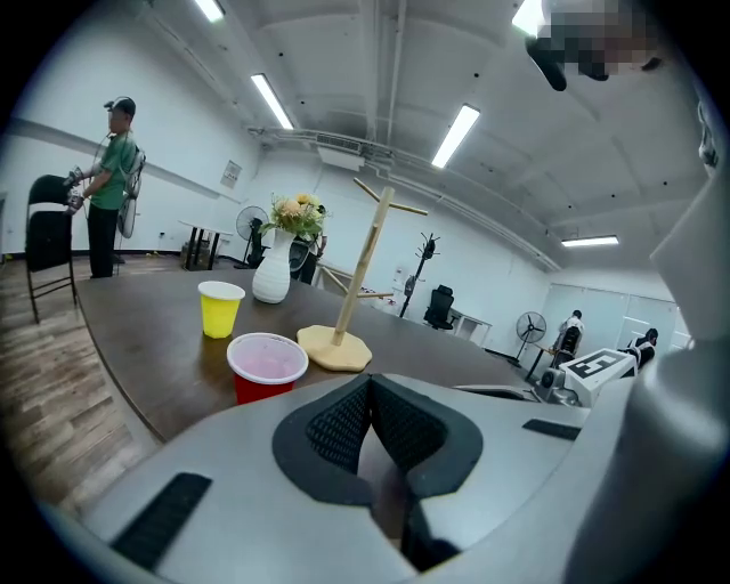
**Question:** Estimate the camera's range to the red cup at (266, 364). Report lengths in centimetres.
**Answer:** roughly 16.1 centimetres

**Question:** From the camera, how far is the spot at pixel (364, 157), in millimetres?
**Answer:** roughly 2711 millimetres

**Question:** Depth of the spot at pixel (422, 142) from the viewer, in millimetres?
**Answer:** roughly 2496 millimetres

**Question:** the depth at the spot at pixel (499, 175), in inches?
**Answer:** roughly 99.6 inches

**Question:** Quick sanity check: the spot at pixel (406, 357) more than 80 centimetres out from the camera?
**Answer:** no

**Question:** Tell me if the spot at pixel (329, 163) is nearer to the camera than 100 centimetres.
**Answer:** no

